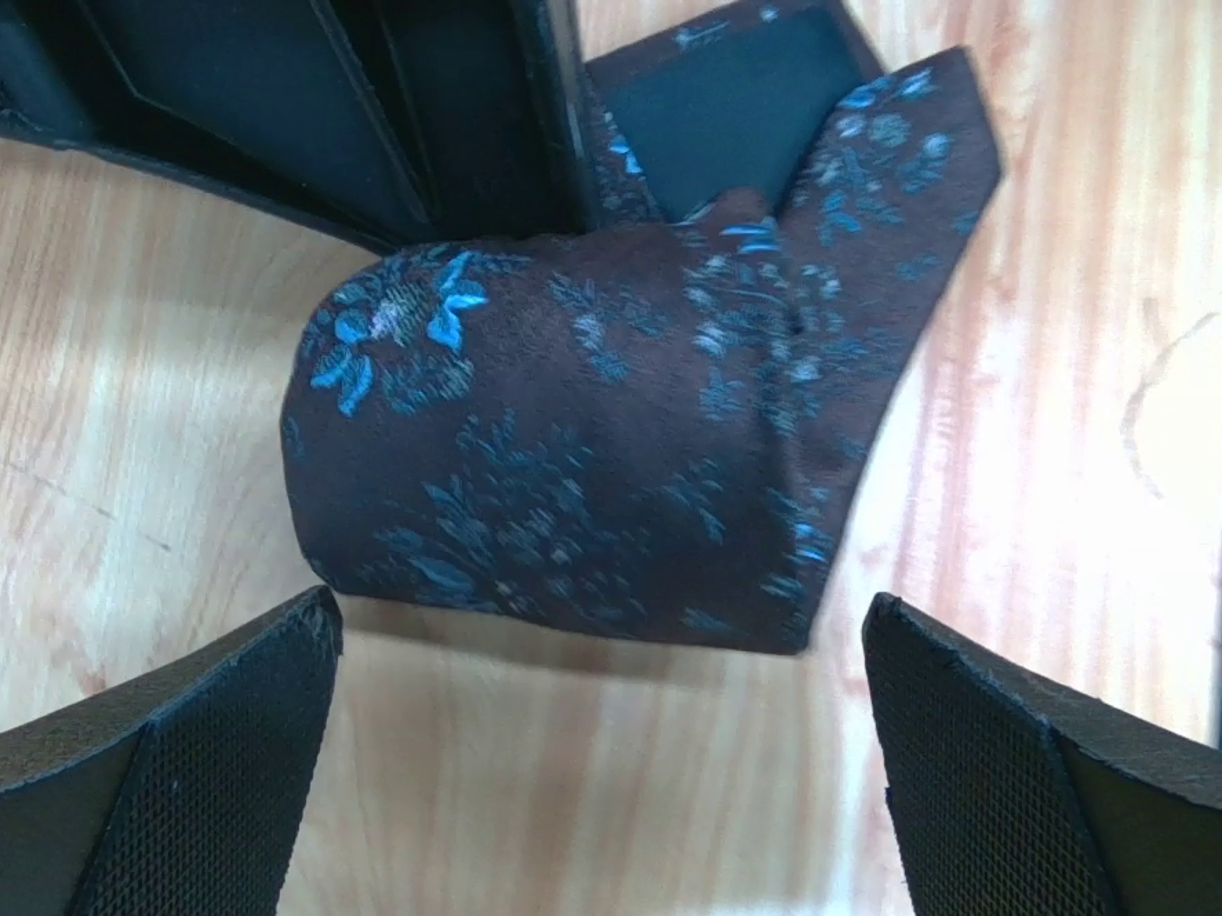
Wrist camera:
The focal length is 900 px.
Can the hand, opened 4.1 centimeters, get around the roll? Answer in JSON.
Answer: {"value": false}
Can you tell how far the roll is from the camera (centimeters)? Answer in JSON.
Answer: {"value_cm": 10.9}
